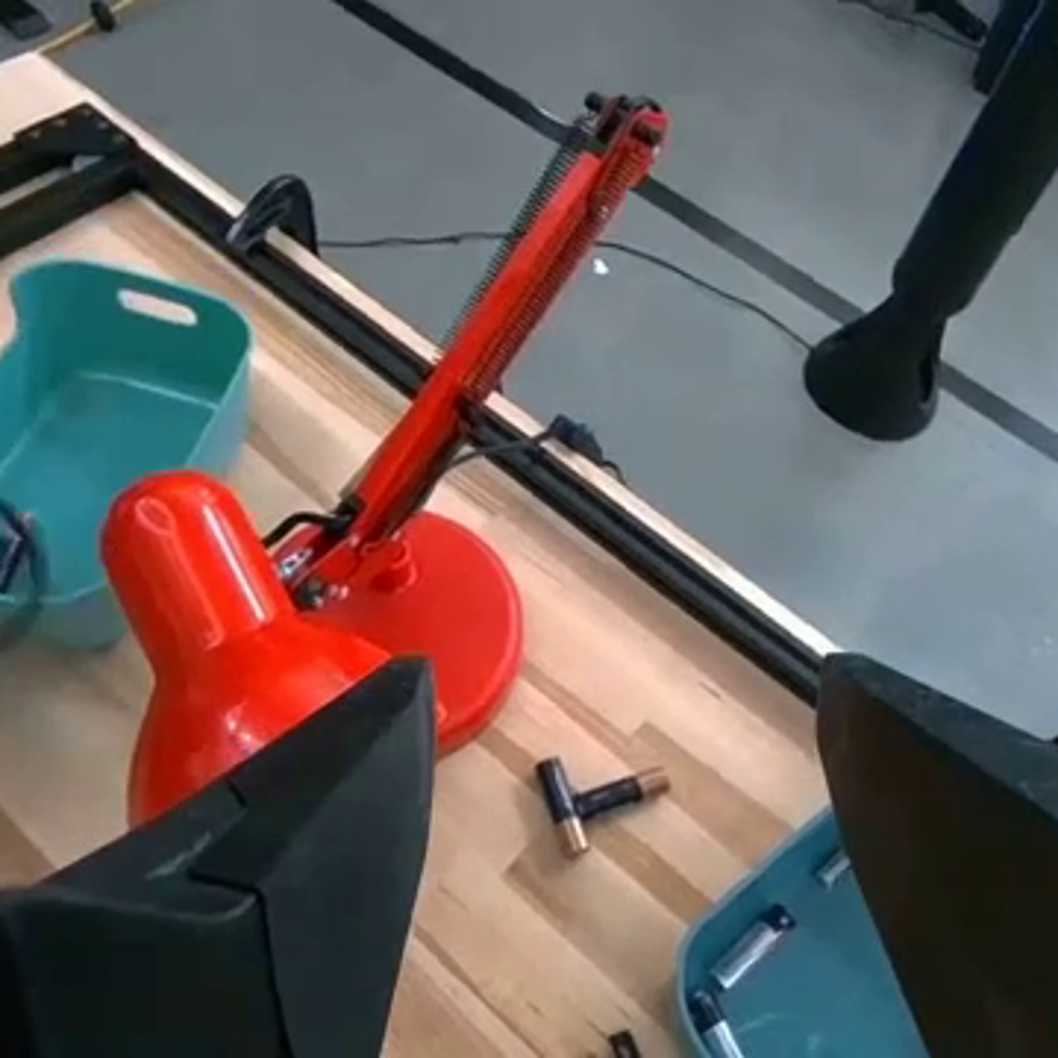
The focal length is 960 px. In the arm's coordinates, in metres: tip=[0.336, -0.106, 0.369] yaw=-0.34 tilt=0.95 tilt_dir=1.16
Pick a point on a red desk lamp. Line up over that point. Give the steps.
Red desk lamp: pixel (242, 612)
Going straight down, the gripper lands at: (484, 1047)
Gap right in the picture ≈ -0.100 m
Gap up in the picture ≈ 0.121 m
Picture right, in the arm's axes = (cos(yaw), sin(yaw)) = (cos(-0.34), sin(-0.34)) = (0.943, -0.333)
Picture up, in the arm's axes = (-sin(yaw), cos(yaw)) = (0.333, 0.943)
Move = gap right × picture right + gap up × picture up = -0.100 × (0.943, -0.333) + 0.121 × (0.333, 0.943) = (-0.054, 0.147) m
Target = tip + move = (0.336, -0.106) + (-0.054, 0.147) = (0.282, 0.041) m
Length of the move = √((-0.054)² + 0.147²) = 0.157 m
Lined up before the move (within 0.02 m)? 0.157 ≥ 0.02, so no
